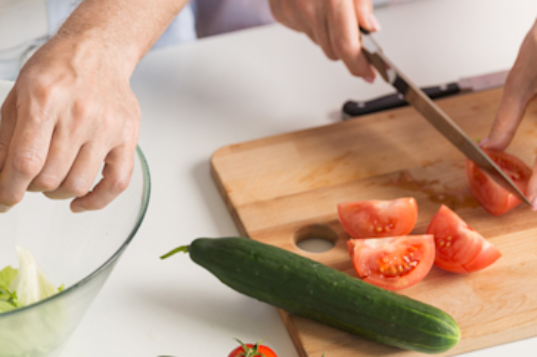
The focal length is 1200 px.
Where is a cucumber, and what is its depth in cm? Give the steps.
Location: (325, 294)
Endpoints: (174, 250), (458, 341)
Apparent size = √((458 − 174)² + (341 − 250)²) = 298 px
Real size ≈ 21.3 cm
Depth = focal length × real size / apparent size = 1200 × 21.3 / 298 = 85.8 cm
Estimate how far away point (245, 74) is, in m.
1.172
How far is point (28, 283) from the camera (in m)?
0.867
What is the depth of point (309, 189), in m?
1.012
